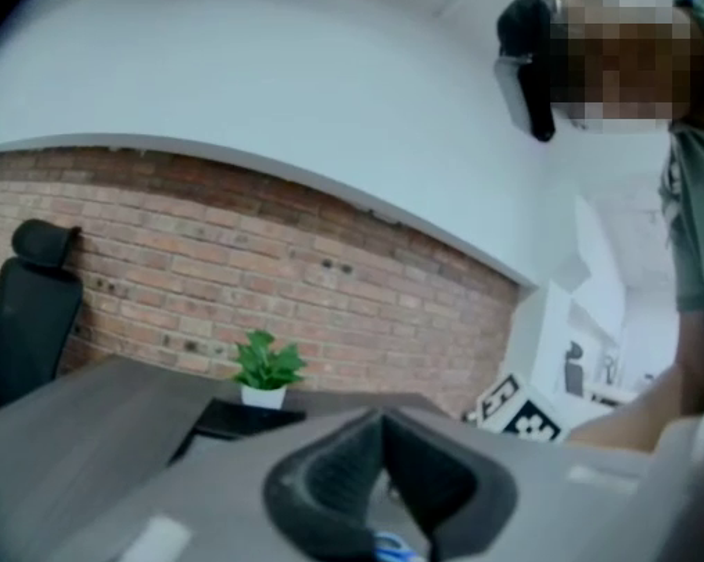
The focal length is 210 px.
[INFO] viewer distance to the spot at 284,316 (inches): 25.7
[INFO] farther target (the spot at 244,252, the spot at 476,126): spot at 476,126
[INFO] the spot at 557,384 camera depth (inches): 40.6
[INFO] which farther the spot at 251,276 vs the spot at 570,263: spot at 570,263
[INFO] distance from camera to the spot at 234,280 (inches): 24.2
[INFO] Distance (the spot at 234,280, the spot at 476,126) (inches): 47.0
